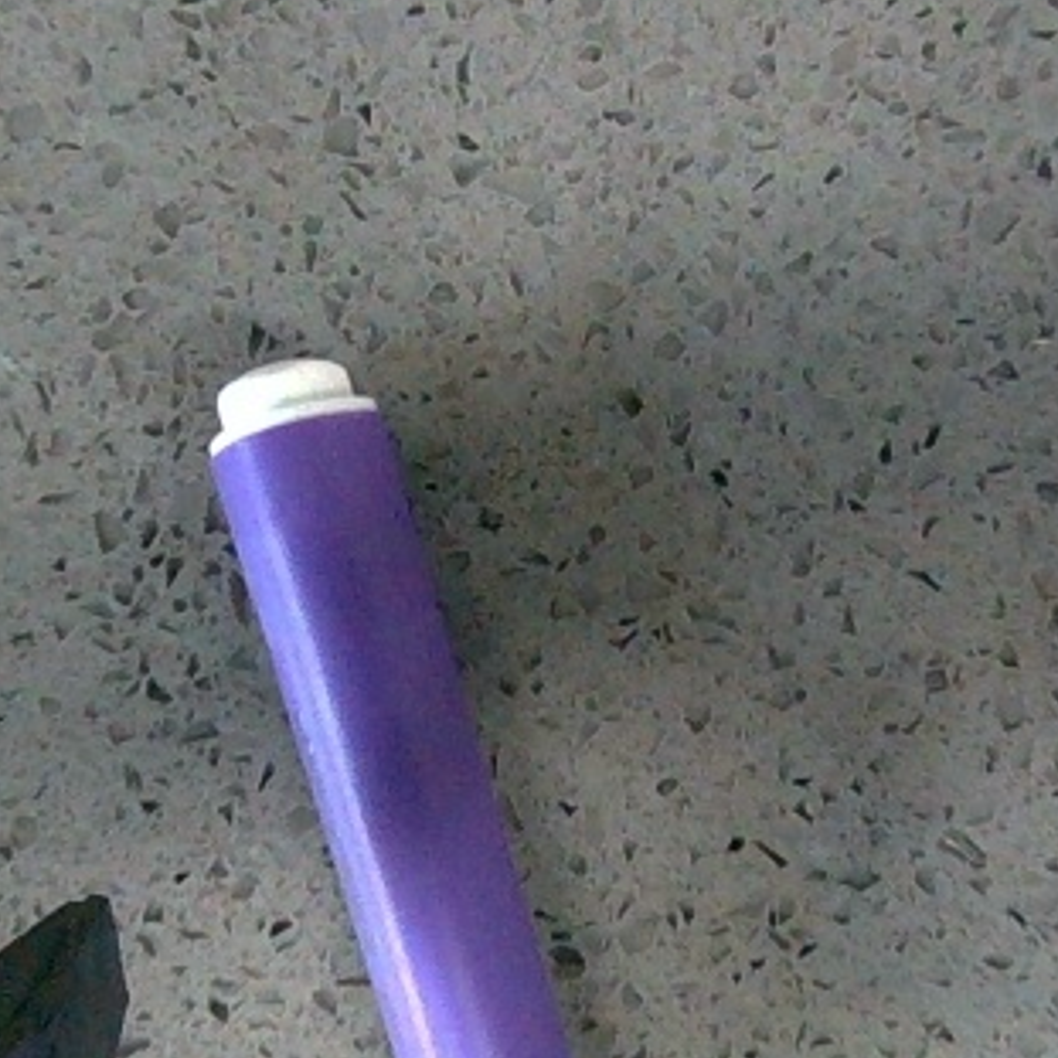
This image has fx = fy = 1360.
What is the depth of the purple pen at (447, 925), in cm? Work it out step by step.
True span ≈ 1.5 cm
Opposite edges: (363, 951), (526, 903)
Span in pixels = sqrt((526 - 363)^2 + (951 - 903)^2) = 170 px
Distance from the camera = focal length * true span / span in pixels = 1360 * 1.5 / 170 = 12.0 cm
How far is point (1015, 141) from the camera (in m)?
0.124
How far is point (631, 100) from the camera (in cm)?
12.4
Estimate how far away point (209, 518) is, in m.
0.127
